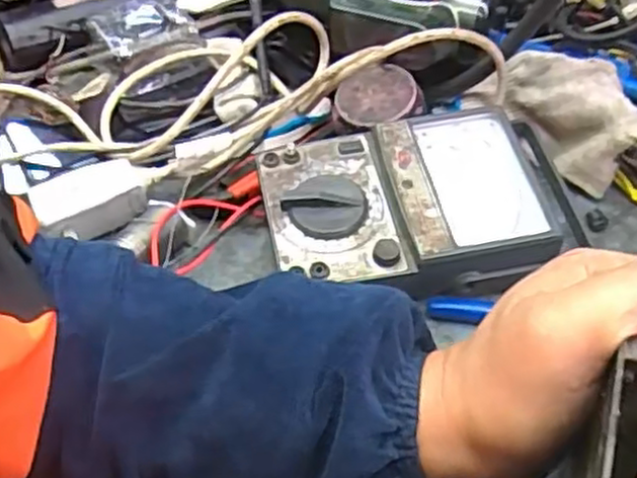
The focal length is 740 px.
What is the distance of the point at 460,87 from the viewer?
52.8 centimetres

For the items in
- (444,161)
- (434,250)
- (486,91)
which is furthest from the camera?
(486,91)

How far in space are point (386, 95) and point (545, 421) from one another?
30.5cm

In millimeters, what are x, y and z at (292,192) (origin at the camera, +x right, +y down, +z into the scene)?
(-15, -27, 444)

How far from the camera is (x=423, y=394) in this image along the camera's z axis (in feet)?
0.916

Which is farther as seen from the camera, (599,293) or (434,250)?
(434,250)

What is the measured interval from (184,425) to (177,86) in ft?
1.135

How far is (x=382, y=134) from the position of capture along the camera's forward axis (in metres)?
0.474

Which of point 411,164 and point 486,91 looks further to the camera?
point 486,91

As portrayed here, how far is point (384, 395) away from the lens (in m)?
0.279

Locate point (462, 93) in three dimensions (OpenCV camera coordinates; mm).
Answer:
(103, -103, 530)

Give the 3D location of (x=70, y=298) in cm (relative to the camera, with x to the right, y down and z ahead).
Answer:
(-10.9, 2.6, 33.1)

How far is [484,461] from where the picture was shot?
0.871 feet

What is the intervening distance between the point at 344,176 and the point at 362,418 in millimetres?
221

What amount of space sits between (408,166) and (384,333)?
18.8 cm

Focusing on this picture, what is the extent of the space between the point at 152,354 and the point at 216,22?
400mm

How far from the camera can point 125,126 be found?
57.0cm

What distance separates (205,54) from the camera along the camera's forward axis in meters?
0.576

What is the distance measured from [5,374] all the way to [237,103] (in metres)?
0.337

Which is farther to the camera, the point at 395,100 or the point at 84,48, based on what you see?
the point at 84,48

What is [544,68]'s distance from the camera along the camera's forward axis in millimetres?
499

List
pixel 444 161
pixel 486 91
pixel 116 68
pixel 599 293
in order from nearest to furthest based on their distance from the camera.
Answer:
pixel 599 293
pixel 444 161
pixel 486 91
pixel 116 68

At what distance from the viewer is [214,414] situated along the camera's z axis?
0.966 feet
